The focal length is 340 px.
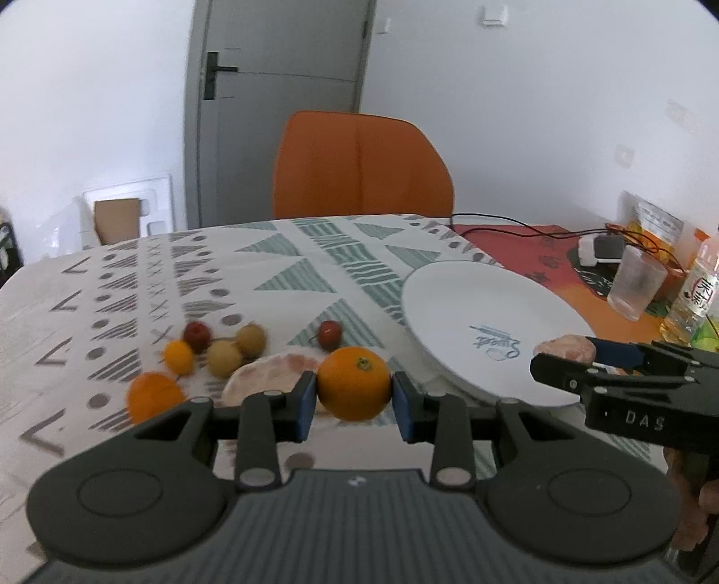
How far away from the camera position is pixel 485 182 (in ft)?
3.27

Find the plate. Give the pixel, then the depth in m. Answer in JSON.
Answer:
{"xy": [485, 314], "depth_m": 0.330}

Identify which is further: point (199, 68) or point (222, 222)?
point (222, 222)

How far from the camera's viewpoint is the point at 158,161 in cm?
124.2

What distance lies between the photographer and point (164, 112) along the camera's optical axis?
1.13 m

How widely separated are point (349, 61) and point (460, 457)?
1.81 m

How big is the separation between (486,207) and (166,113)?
4.533 ft

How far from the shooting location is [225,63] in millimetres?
1129

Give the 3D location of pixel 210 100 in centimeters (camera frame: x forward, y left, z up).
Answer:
(119.9, 65.9, 89.5)

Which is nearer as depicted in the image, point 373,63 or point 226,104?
point 226,104

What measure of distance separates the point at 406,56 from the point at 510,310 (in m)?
1.34

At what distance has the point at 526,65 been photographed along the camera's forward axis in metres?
0.72

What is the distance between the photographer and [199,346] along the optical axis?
9.25 inches

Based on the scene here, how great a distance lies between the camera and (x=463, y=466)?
0.207ft

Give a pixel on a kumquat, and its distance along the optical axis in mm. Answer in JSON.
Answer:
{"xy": [179, 356], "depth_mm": 217}

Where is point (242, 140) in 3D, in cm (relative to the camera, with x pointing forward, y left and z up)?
(138.3, 54.0, 75.2)

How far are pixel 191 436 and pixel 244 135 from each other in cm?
160.7

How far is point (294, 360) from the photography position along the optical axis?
0.23 m

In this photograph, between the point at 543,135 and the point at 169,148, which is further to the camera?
the point at 169,148
